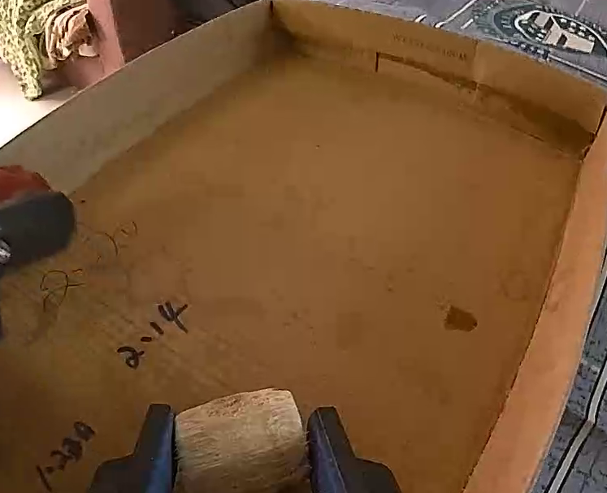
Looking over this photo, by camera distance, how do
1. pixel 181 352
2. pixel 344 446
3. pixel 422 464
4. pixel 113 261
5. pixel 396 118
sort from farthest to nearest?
pixel 396 118 → pixel 113 261 → pixel 181 352 → pixel 422 464 → pixel 344 446

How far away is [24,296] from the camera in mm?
161

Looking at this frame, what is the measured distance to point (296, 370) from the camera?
142mm

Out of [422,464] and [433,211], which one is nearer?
[422,464]

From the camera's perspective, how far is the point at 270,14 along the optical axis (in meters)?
0.273

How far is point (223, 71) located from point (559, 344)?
0.214 meters

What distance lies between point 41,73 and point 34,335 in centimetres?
198.8

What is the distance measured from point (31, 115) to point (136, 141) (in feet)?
6.196

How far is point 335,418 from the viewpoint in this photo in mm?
108

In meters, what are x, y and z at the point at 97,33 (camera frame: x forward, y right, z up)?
(1.386, -0.628, 0.692)

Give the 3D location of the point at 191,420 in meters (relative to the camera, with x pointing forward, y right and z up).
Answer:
(0.106, -0.025, -0.039)

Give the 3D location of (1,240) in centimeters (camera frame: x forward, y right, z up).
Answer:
(10.9, -7.5, 0.3)

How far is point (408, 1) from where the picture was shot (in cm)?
34.8

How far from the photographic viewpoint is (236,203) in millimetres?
193

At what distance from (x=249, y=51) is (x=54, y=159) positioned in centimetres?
13.0

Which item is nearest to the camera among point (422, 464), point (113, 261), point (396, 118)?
point (422, 464)

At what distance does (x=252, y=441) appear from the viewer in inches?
4.06

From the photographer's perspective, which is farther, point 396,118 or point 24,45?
point 24,45

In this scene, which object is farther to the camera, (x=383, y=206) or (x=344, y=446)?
(x=383, y=206)

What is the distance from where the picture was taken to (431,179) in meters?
0.203

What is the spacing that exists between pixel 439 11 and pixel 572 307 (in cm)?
29.0

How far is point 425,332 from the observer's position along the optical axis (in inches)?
5.97

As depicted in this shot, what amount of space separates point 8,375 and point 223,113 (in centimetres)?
16.0
